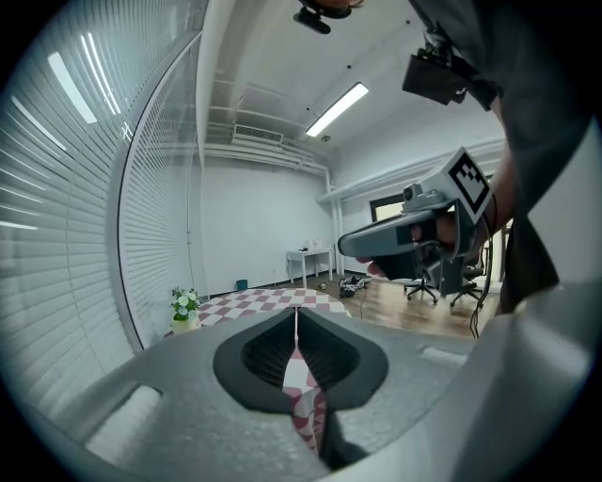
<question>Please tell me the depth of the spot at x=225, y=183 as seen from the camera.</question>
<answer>2.46 meters.</answer>
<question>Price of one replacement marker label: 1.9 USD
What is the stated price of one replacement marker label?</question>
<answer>1.9 USD</answer>
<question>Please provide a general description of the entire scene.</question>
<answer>The photograph shows an indoor room with pale walls, a lit ceiling lamp and window blinds along the left side, viewed through a wide-angle lens. A gripper occupies the foreground, with a checked surface and a potted plant with pale flowers beyond it. On the right, a person in dark clothing holds a grey device bearing a black-and-white marker.</answer>
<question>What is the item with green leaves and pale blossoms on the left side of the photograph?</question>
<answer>It is a potted flowering plant.</answer>
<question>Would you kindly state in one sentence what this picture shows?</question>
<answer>The picture shows a wide-angle view from a gripper in a bright room, with a person at the right holding a grey device.</answer>
